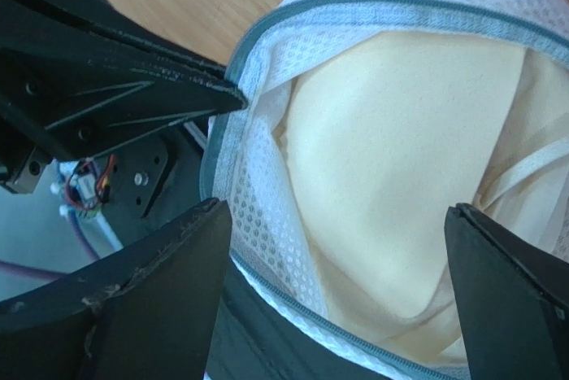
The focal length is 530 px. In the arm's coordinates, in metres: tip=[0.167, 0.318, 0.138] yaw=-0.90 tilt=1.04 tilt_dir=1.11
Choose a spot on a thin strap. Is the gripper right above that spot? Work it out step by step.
Thin strap: pixel (558, 149)
Spot straight below the gripper: (414, 199)
Offset right in the image ≈ 0.046 m
Offset up in the image ≈ 0.017 m
Image right, in the arm's axes = (cos(yaw), sin(yaw)) = (cos(-0.90), sin(-0.90)) = (0.622, -0.783)
Image up, in the arm's axes = (-sin(yaw), cos(yaw)) = (0.783, 0.622)
Move = offset right × image right + offset up × image up = 0.046 × (0.622, -0.783) + 0.017 × (0.783, 0.622) = (0.042, -0.025) m
New position = tip + move = (0.167, 0.318) + (0.042, -0.025) = (0.209, 0.293) m
Distance to move = √(0.042² + (-0.025)²) = 0.049 m
Lined up (within 0.02 m)? 0.049 ≥ 0.02, so no
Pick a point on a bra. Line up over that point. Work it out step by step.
Bra: pixel (398, 152)
Spot straight below the gripper: (414, 199)
Offset right in the image ≈ -0.004 m
Offset up in the image ≈ 0.017 m
Image right, in the arm's axes = (cos(yaw), sin(yaw)) = (cos(-0.90), sin(-0.90)) = (0.622, -0.783)
Image up, in the arm's axes = (-sin(yaw), cos(yaw)) = (0.783, 0.622)
Move = offset right × image right + offset up × image up = -0.004 × (0.622, -0.783) + 0.017 × (0.783, 0.622) = (0.011, 0.014) m
New position = tip + move = (0.167, 0.318) + (0.011, 0.014) = (0.178, 0.332) m
Distance to move = √(0.011² + 0.014²) = 0.018 m
Already lined up (within 0.02 m)? 0.018 < 0.02, so yes
